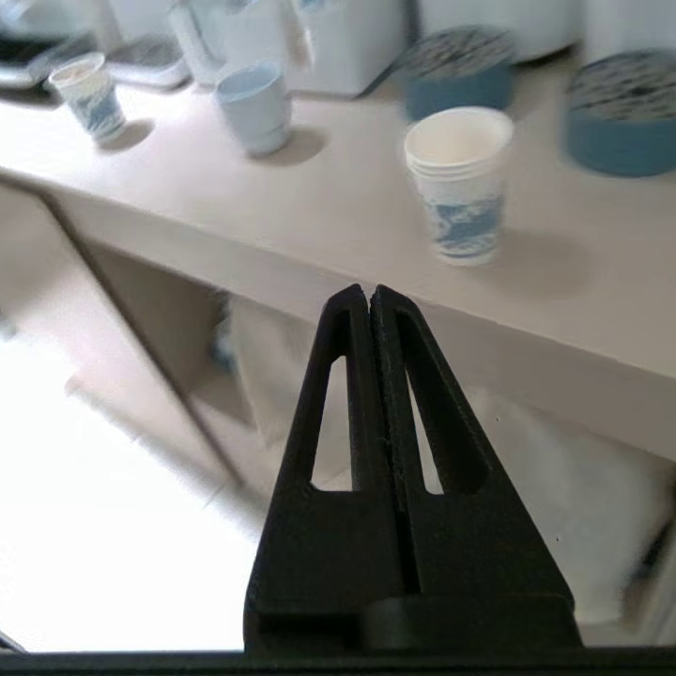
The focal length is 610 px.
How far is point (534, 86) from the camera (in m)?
0.64
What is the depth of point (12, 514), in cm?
160.7
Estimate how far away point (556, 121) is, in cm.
58.7
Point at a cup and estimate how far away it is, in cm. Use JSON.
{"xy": [455, 144], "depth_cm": 43.9}
